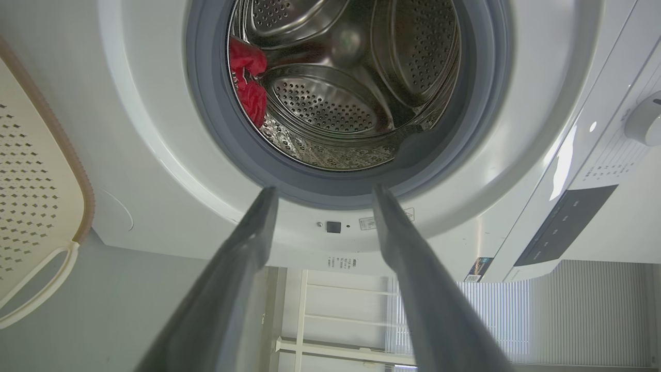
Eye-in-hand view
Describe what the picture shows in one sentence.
A gripper points toward the open door of a white front-loading washing machine with a red cloth in its metal drum, and a perforated basket sits at the left.
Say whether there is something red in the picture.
Yes, there is.
How far is the clothes at x=254, y=102 from where the picture was taken? Give it in mm.
439 millimeters
what is the distance from camera to the point at x=134, y=322 minus the distance to the point at x=558, y=75
Give it in mm.
346 millimeters
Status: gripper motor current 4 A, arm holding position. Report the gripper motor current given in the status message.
4 A
What's the length of the vector from the point at x=558, y=75 to the point at x=195, y=116? Give it in mm.
407 millimeters
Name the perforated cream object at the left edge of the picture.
A laundry basket
Let me check the distance from the clothes at x=254, y=102 to the point at x=95, y=241. Give it in mm.
429 millimeters
